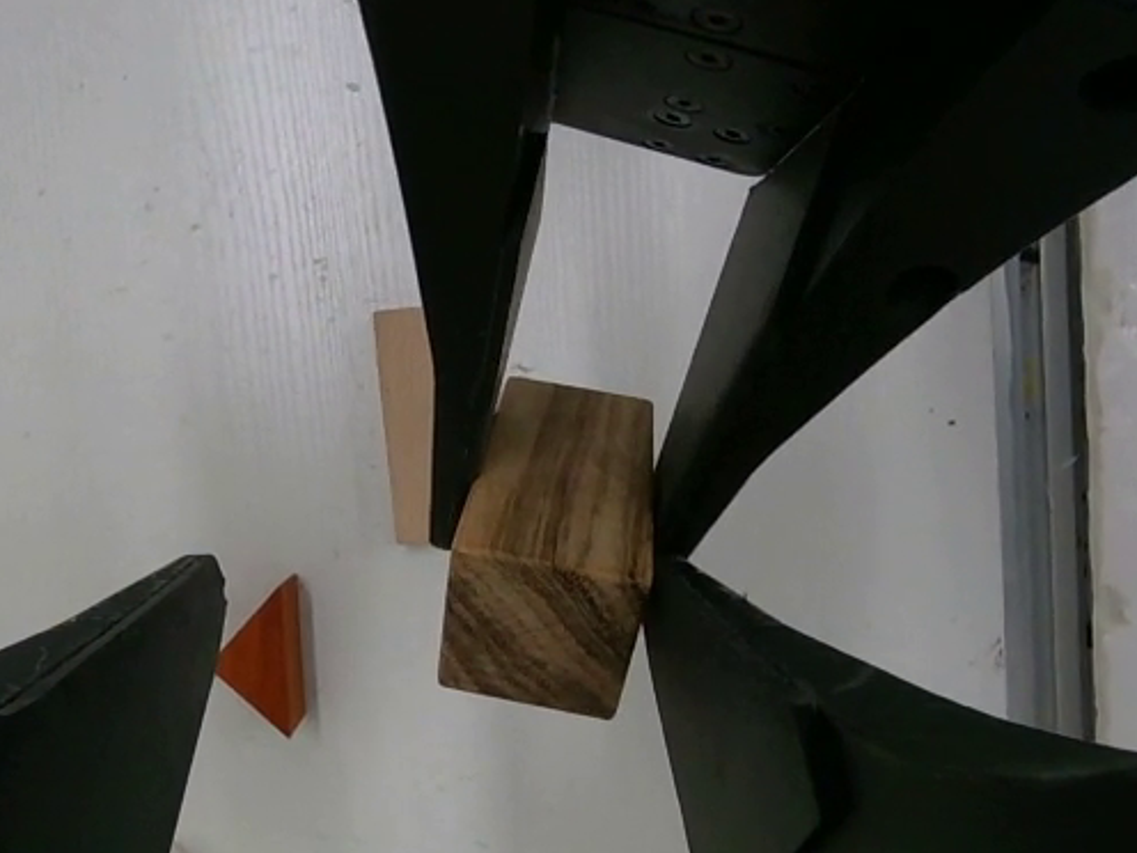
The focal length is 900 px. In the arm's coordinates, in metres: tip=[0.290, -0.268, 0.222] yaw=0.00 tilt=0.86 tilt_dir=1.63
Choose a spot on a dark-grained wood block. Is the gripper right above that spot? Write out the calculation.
Dark-grained wood block: at (553, 542)
Where the gripper would land: (482, 503)
Offset right in the picture: about 0.021 m
Offset up in the picture: about 0.007 m (measured parallel to the ground, though from here the point appears below the landing spot)
Picture right, in the arm's axes = (cos(yaw), sin(yaw)) = (cos(0.00), sin(0.00)) = (1.000, 0.000)
Picture up, in the arm's axes = (-sin(yaw), cos(yaw)) = (0.000, 1.000)
Move = offset right * picture right + offset up * picture up = 0.021 * (1.000, 0.000) + 0.007 * (0.000, 1.000) = (0.021, 0.007) m
New position = tip + move = (0.290, -0.268) + (0.021, 0.007) = (0.311, -0.261) m
Length of the move = sqrt(0.021^2 + 0.007^2) = 0.022 m
Lined up (within 0.02 m)? 0.022 >= 0.02, so no
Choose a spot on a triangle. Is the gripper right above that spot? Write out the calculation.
Triangle: at (257, 661)
Where the gripper would land: (482, 503)
Offset right in the picture: about -0.082 m
Offset up in the picture: about -0.057 m
Picture right, in the arm's axes = (cos(yaw), sin(yaw)) = (cos(0.00), sin(0.00)) = (1.000, 0.000)
Picture up, in the arm's axes = (-sin(yaw), cos(yaw)) = (0.000, 1.000)
Move = offset right * picture right + offset up * picture up = -0.082 * (1.000, 0.000) + (-0.057) * (0.000, 1.000) = (-0.082, -0.057) m
New position = tip + move = (0.290, -0.268) + (-0.082, -0.057) = (0.208, -0.325) m
Length of the move = sqrt((-0.082)^2 + (-0.057)^2) = 0.100 m
Lined up (within 0.02 m)? 0.100 >= 0.02, so no
